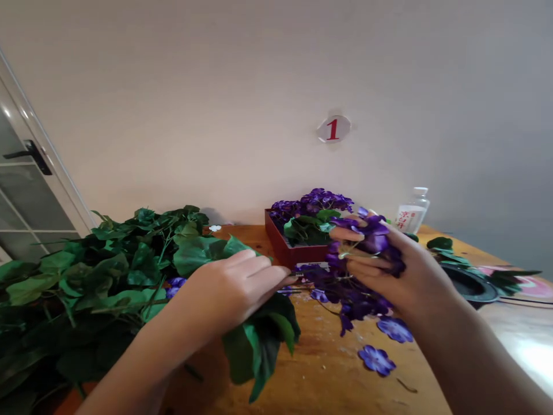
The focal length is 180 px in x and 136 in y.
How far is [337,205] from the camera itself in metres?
0.643

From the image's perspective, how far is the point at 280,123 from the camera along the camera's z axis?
602 mm

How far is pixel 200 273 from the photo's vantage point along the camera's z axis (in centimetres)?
15.7

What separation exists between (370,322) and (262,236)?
402mm

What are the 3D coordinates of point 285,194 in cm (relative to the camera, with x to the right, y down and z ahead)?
(2.9, -6.5, 71.2)

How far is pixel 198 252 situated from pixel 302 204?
0.481 m

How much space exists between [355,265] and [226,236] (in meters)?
0.525

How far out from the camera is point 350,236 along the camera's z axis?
19.1cm

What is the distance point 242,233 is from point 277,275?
1.762 feet

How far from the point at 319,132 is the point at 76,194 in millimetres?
1030

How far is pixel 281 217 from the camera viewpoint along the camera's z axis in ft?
2.053

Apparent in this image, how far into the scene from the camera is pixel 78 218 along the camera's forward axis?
703 mm

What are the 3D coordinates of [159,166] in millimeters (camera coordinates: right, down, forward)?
(-432, -202, 606)

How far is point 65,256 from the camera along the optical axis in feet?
1.016

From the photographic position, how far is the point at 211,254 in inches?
7.80

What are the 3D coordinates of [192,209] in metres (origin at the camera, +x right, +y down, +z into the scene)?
(-0.318, 0.010, 0.636)

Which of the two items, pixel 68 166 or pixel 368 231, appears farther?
pixel 68 166

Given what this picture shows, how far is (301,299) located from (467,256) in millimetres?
529

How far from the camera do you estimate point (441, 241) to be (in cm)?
62.6
